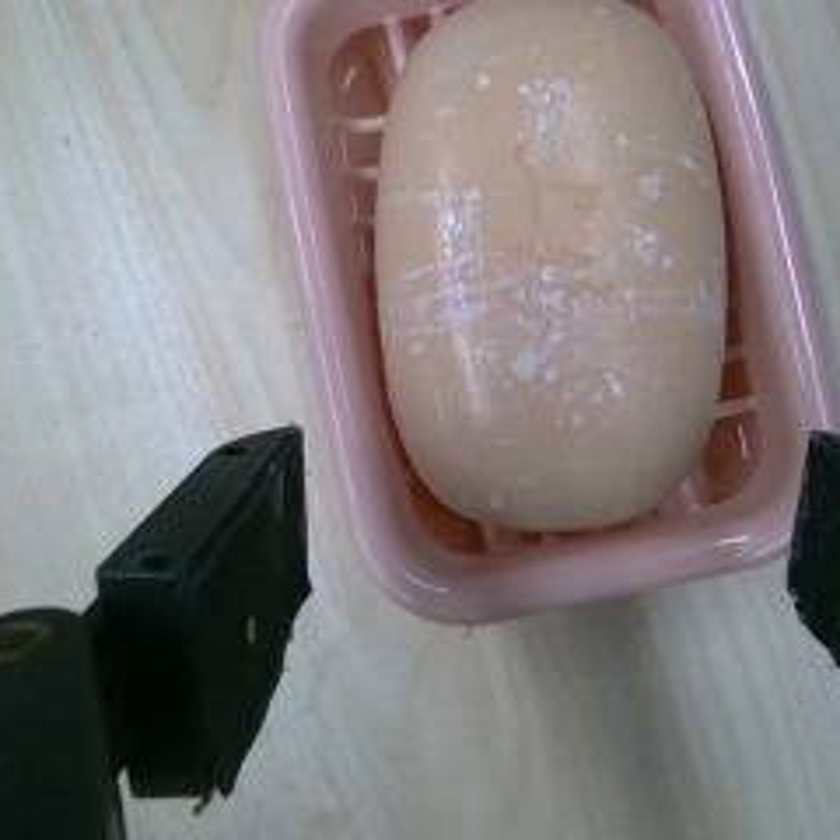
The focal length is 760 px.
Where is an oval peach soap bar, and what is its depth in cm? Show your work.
Pixel: (551, 201)
Endpoints: (376, 266), (722, 266)
Apparent span = 722 - 376 = 346 px
True span ≈ 5.6 cm
Distance from the camera = focal length × true span / apparent span = 760 × 5.6 / 346 = 12.3 cm
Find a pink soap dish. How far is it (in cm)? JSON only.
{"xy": [467, 572], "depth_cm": 12.5}
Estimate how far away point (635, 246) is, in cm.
11.5
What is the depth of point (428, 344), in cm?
12.0
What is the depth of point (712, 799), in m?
0.15
